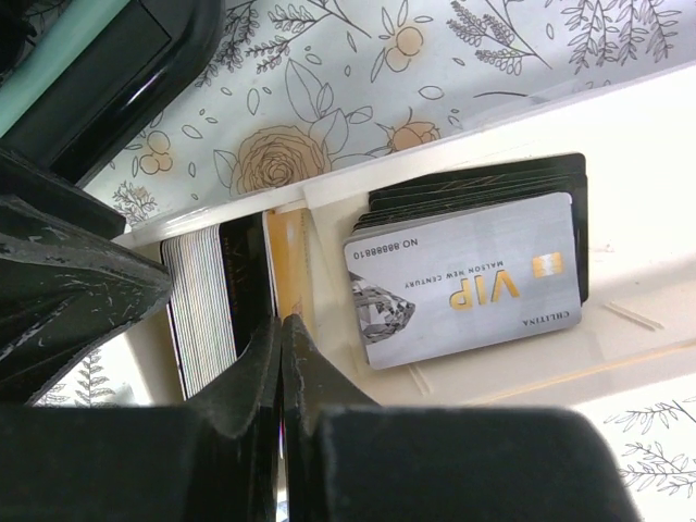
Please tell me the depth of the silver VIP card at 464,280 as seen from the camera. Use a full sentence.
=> The camera sees the silver VIP card at 464,280 at a depth of 18.3 cm.
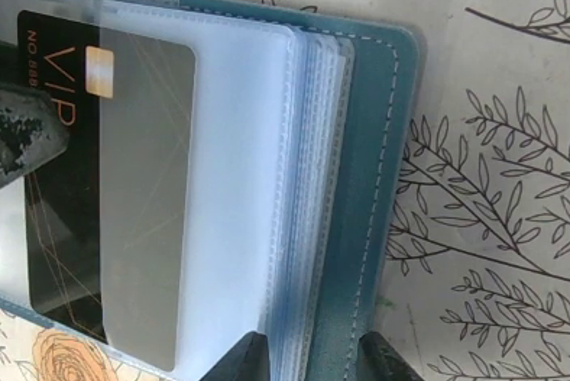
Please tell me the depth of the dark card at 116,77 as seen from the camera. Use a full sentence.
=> The camera sees the dark card at 116,77 at a depth of 14.5 cm.
